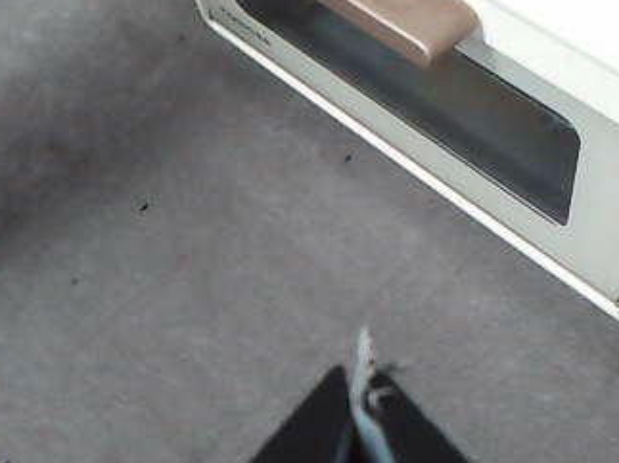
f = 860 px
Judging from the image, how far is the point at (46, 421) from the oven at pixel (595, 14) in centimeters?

About 34.0cm

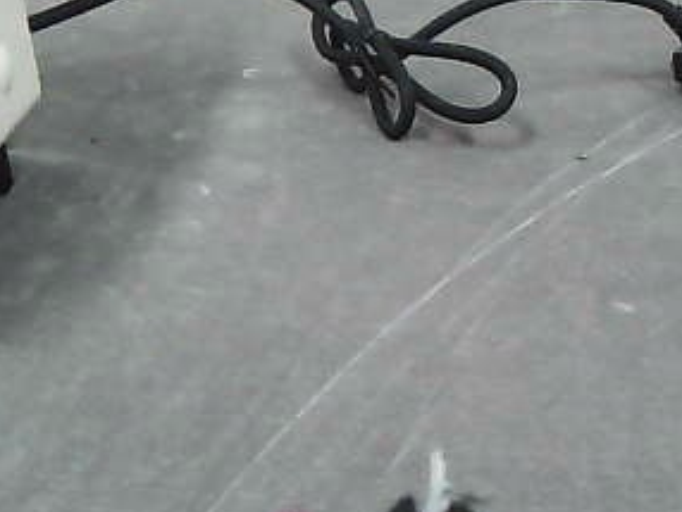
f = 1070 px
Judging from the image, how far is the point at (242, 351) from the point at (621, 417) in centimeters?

About 12.5cm

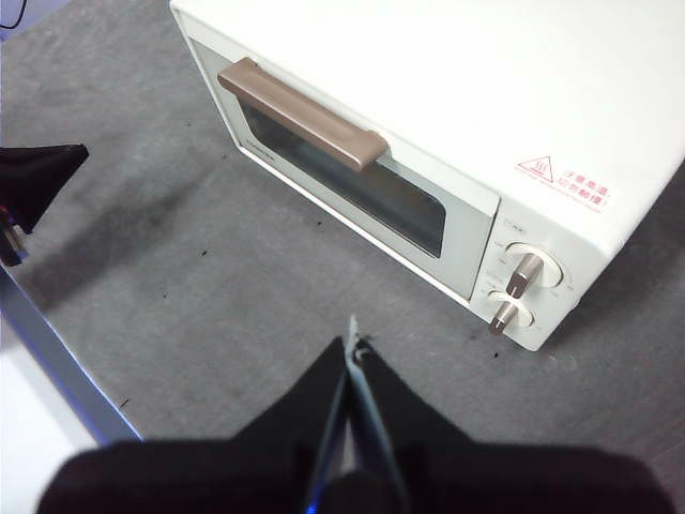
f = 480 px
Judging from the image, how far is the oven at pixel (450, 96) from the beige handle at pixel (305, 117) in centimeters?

About 9.2cm

